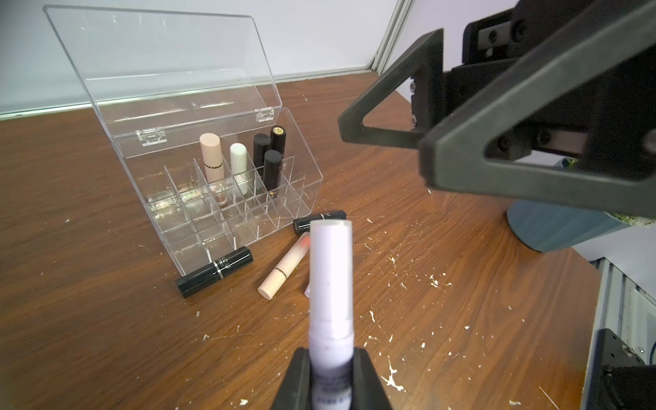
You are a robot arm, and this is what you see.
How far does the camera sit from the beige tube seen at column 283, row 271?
about 26.5 cm
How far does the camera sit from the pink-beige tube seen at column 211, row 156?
about 24.2 cm
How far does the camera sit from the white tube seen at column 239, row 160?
about 27.2 cm
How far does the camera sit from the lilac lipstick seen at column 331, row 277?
about 8.3 cm
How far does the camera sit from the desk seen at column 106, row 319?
about 21.4 cm
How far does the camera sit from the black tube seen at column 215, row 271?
about 24.4 cm
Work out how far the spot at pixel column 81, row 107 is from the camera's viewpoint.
about 33.0 cm
